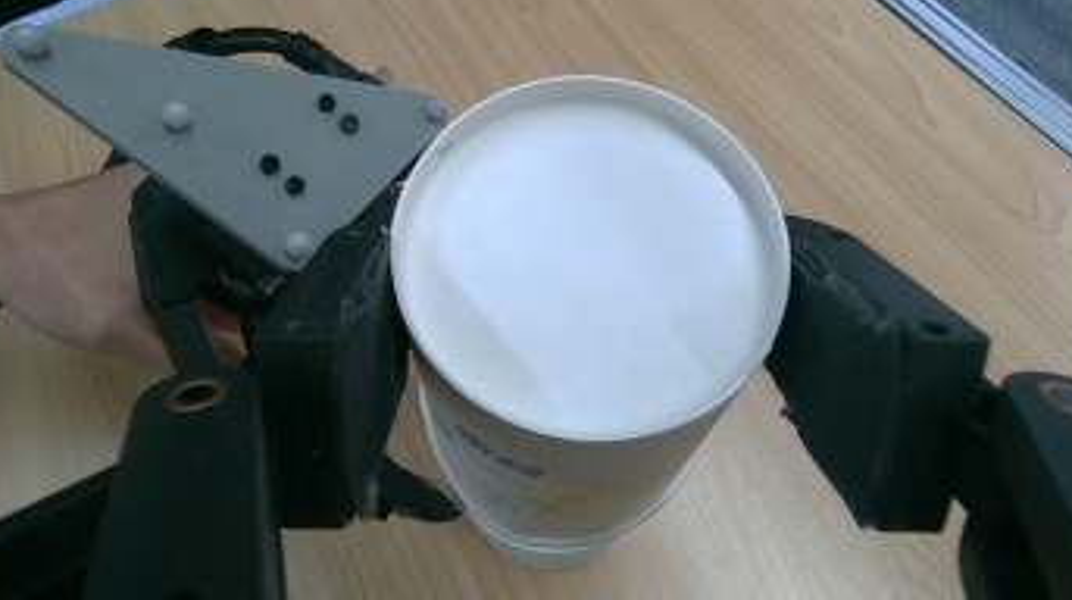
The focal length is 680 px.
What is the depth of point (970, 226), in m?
0.361
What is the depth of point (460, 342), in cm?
8.4
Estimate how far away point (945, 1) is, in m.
1.286
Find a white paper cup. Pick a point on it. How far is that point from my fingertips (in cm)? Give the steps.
Where the fingertips would meet: at (577, 263), depth: about 11.2 cm
White paper cup: at (592, 232), depth: about 9.1 cm
Ahead = object depth - fingertip depth = 9.1 - 11.2 = -2.1 cm
Right of the fingertips: about 0.0 cm
Down from the fingertips: about -0.5 cm
Straight-line distance = sqrt(ahead^2 + right^2 + down^2) = sqrt((-2.1)^2 + 0.0^2 + (-0.5)^2) = 2.2 cm
